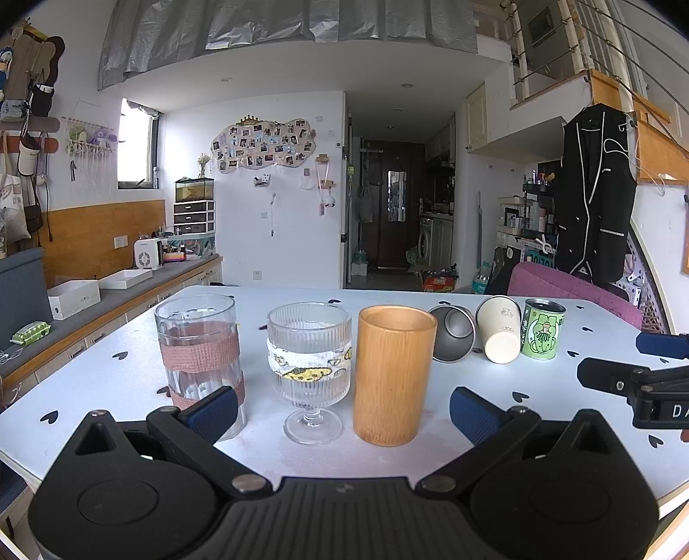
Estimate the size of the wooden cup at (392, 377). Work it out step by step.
Real size ≈ 13.3 cm
Edge pixels: (388, 446), (398, 306)
Apparent size = √((398 - 388)² + (446 - 306)²) = 140 px
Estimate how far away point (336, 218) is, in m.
2.563
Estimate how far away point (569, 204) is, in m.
0.979
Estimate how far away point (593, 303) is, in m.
0.741
